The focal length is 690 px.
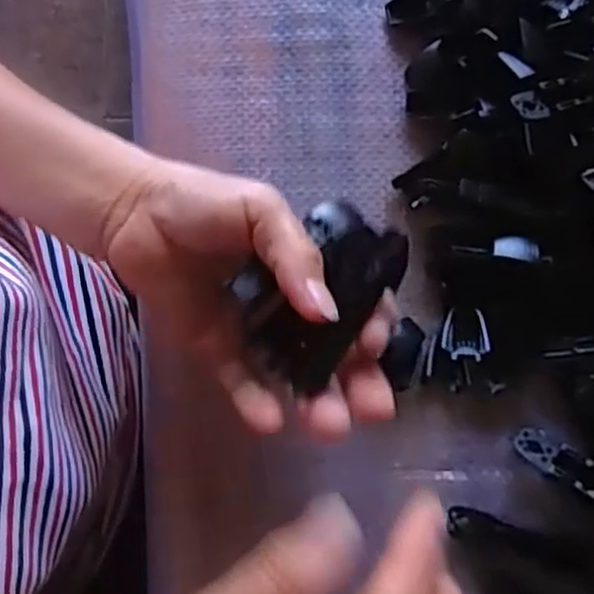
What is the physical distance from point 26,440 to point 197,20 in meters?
0.213

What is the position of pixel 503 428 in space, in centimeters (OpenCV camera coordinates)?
(8.9, 5.4, 35.0)

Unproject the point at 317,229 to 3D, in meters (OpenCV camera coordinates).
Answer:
(0.007, -0.030, 0.295)

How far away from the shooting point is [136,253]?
28.7cm

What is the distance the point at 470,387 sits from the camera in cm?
34.8

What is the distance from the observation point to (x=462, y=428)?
1.159 feet

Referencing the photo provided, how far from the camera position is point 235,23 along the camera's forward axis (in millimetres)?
336

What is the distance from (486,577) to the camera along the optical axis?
35.2 centimetres

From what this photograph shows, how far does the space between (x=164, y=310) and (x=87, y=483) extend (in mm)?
88

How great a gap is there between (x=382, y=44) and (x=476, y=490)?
0.696ft

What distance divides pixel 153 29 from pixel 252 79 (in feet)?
0.190

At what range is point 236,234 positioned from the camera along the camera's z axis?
0.278m

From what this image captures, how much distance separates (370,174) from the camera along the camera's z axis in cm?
34.7

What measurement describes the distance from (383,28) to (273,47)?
0.057 metres

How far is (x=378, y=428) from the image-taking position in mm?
353

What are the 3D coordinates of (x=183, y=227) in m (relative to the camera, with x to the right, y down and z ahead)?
(-0.048, -0.030, 0.281)

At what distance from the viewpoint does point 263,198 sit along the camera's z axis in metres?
0.274
